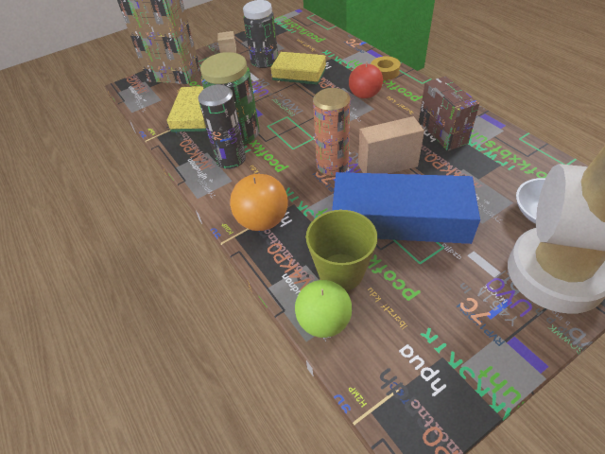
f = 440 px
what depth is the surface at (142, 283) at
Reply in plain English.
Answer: Approximately 1536 mm.
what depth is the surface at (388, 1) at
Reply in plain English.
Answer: Approximately 1875 mm.
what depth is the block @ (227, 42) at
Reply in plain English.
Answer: Approximately 976 mm.
